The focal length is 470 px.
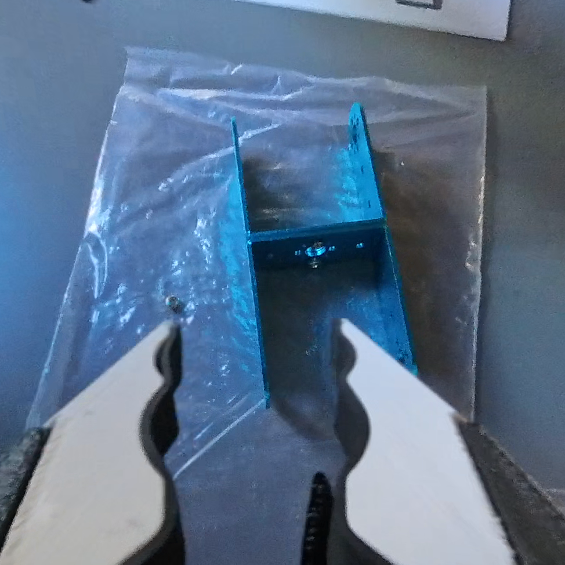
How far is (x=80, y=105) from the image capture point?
247 mm

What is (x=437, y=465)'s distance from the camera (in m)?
0.079

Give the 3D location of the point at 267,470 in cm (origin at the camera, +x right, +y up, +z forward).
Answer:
(-0.6, -7.4, 17.0)

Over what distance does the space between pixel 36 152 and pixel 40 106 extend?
2.7 centimetres

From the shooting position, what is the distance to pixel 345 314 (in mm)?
201

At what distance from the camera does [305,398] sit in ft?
0.603

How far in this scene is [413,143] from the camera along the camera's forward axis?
24.0 cm

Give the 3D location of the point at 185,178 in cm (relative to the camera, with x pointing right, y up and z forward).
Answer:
(-4.6, 4.4, 22.9)

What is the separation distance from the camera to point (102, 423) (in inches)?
3.44

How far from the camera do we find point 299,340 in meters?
0.195

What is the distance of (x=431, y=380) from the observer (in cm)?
18.8

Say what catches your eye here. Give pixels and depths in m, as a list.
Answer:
- small loose screw (173, 303): 0.201 m
